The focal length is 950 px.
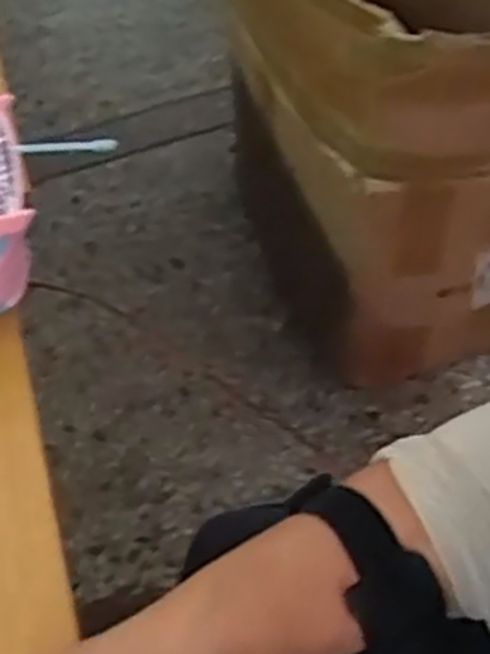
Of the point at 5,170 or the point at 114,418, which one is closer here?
the point at 5,170

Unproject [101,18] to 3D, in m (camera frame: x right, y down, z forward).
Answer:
(-0.247, -0.529, 1.602)

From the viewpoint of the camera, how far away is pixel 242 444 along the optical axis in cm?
127.2

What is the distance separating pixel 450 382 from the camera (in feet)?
4.252

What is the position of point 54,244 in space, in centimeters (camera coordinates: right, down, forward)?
(-28.3, -12.4, 140.8)

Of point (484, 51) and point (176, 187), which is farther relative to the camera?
point (176, 187)

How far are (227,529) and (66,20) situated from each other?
1.152 meters

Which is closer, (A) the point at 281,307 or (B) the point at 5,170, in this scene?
(B) the point at 5,170

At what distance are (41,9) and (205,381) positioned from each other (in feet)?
2.444

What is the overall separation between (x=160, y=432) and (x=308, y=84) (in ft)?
1.836

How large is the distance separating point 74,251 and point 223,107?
1.134ft

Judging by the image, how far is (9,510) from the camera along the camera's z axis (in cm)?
43.1

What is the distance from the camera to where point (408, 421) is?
1284 millimetres

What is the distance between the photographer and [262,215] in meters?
1.362

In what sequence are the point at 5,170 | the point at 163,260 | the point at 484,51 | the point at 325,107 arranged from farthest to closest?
the point at 163,260
the point at 325,107
the point at 484,51
the point at 5,170

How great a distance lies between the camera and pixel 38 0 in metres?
1.608

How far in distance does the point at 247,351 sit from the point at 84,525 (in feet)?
1.040

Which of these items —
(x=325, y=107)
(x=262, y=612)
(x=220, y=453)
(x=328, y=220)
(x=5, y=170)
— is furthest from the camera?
(x=220, y=453)

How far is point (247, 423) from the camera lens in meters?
1.284

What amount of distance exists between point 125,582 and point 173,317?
0.370m

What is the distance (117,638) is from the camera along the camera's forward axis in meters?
0.350

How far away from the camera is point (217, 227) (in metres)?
1.437

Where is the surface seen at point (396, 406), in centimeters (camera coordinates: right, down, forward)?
(20.2, 10.5, 128.8)
